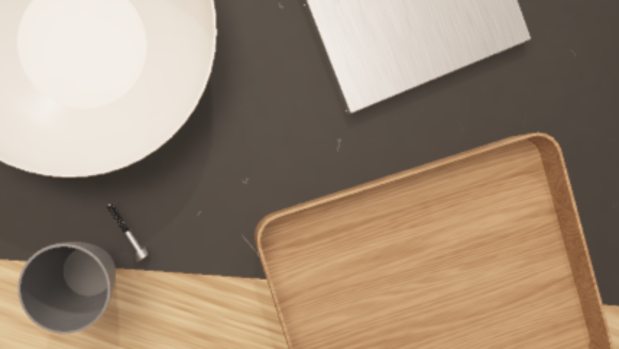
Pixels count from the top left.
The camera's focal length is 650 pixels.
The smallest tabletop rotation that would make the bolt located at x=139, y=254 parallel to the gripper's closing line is 57 degrees.
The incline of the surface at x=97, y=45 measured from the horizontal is 0 degrees.
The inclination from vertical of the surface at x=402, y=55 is 90 degrees.
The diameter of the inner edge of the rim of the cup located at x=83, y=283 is 4.9 cm.
